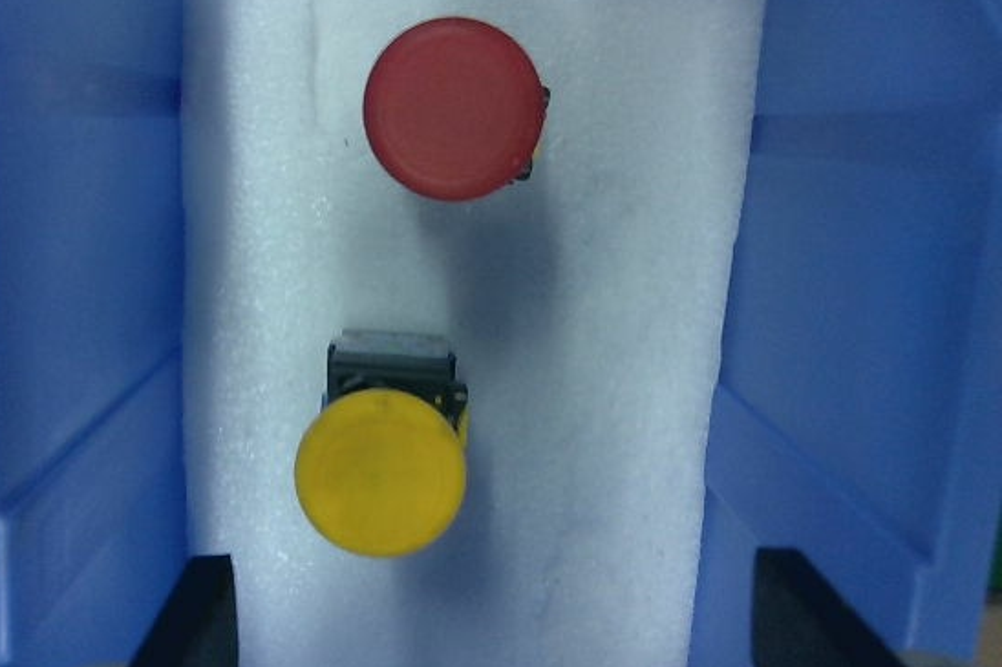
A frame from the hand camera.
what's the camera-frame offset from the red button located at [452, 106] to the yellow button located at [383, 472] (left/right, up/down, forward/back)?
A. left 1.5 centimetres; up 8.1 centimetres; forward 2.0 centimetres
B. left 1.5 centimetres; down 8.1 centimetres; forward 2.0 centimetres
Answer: B
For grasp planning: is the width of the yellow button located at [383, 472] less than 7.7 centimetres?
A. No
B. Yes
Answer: B
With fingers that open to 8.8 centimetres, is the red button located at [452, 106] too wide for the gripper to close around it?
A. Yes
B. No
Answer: B
